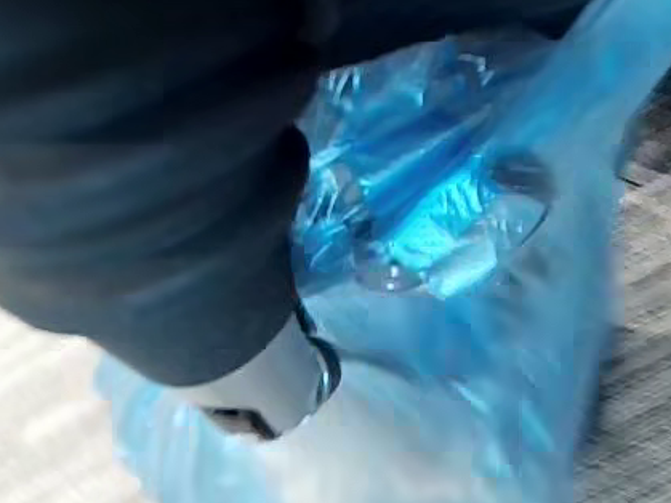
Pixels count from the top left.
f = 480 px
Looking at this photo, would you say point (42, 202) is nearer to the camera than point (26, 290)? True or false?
True

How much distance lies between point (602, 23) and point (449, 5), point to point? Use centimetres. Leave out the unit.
7.3

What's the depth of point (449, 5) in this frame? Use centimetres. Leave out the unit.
11.8

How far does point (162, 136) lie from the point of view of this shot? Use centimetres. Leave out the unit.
10.8

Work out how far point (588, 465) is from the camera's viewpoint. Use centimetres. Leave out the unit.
30.9

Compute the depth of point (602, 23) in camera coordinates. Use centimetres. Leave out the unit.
15.6

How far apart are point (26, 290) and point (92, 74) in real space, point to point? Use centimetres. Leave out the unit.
7.0

